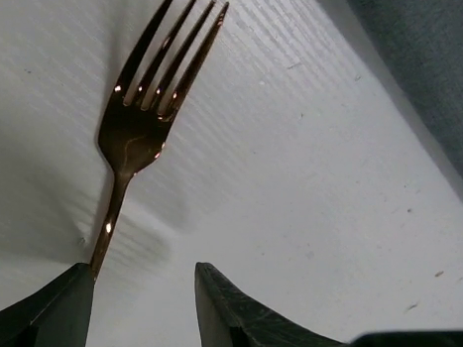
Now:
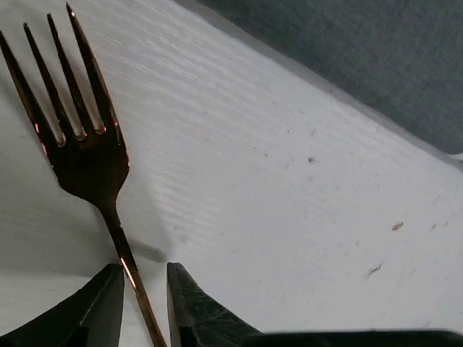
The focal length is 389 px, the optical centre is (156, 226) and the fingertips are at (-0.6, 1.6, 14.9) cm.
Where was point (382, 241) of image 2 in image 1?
[424, 283]
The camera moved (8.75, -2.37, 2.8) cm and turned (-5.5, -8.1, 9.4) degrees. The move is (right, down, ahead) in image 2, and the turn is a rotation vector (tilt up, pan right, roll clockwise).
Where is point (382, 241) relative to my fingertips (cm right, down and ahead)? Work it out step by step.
Same point in image 1: (424, 283)
Lens distortion: small
Corrected for the turn = (424, 283) rotated by (5.5, 8.1, -9.4) degrees = (516, 196)
Shift in x = 516 - 382 = 134 px
Pixels from centre = 516 - 156 = 360 px
Depth = (focal length * move right - pixels from centre * move ahead) / shift = (389 * 8.75 - 360 * 2.8) / 134 = (3403.75 - 1008) / 134 = 2395.75 / 134 = 17.9 cm
Right of the camera = (x - centre x) * depth / focal length = (382 - 156) * 17.9 / 389 = 10.4 cm
Down from the camera = (y - centre y) * depth / focal length = (241 - 226) * 17.9 / 389 = 0.7 cm
Offset = (right, down, depth) - fingertips = (10.4, 0.7, 17.9) - (-0.6, 1.6, 14.9) = (11.0, -0.9, 3.0) cm
Between the fingers? no
